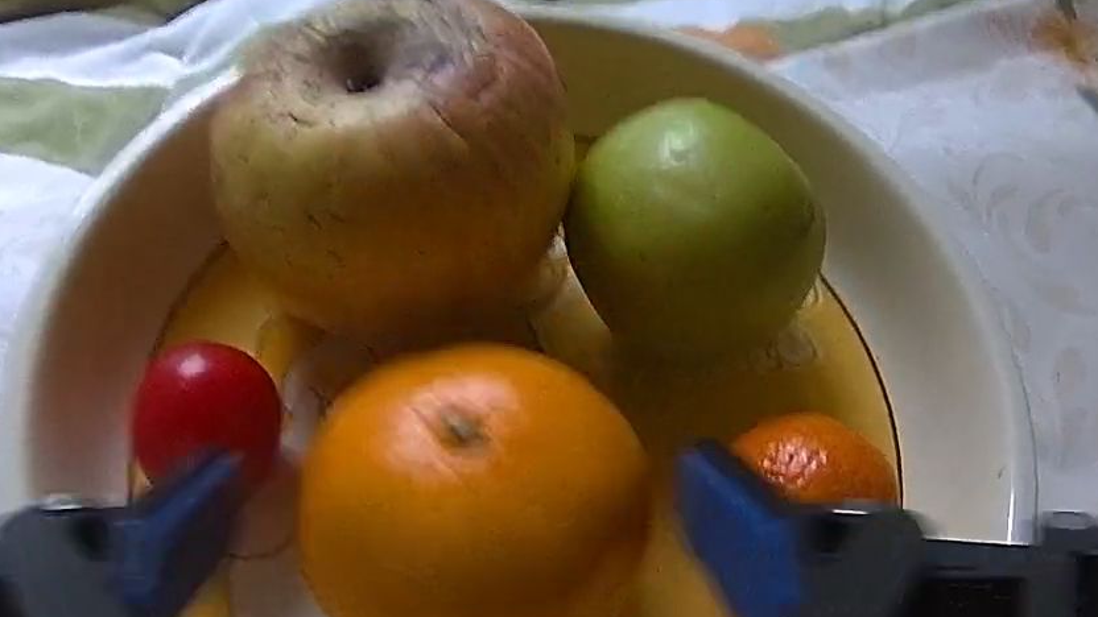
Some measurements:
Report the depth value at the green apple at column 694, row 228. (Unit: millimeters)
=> Depth: 175 millimeters.
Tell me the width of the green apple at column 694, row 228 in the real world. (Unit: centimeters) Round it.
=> Looks like 5 centimeters.
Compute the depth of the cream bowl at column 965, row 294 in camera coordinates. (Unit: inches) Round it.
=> The camera is 7 inches from the cream bowl at column 965, row 294.
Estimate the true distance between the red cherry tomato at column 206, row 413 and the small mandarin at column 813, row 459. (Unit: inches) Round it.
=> approx 4 inches
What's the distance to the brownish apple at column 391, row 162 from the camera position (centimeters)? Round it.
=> 16 centimeters.
